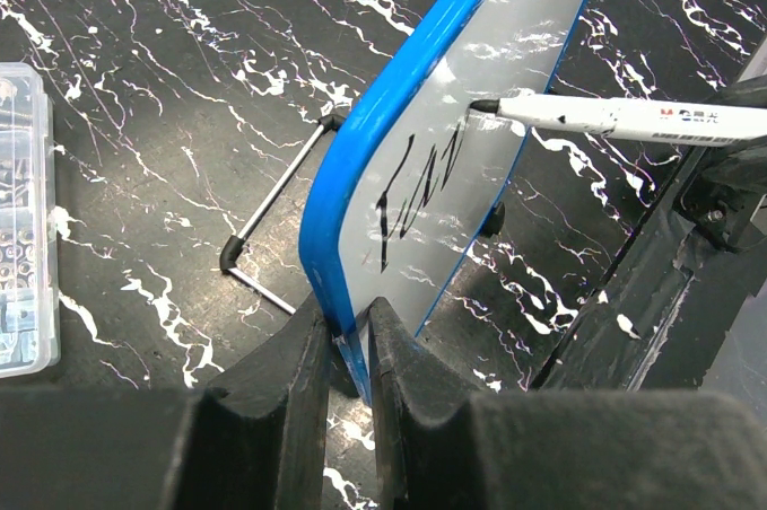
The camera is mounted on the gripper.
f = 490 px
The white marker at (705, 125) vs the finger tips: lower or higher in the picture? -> The white marker at (705, 125) is higher in the picture.
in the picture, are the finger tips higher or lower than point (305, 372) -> The finger tips are higher in the picture.
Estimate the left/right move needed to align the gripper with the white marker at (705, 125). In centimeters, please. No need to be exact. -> About 9 centimeters to the right, I think.
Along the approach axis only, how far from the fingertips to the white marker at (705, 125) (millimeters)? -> 19 millimeters from the fingertips.
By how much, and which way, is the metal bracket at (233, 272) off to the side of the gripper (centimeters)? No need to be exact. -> For the metal bracket at (233, 272): 9 centimeters to the left.
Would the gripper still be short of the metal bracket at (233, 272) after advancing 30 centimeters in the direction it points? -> no
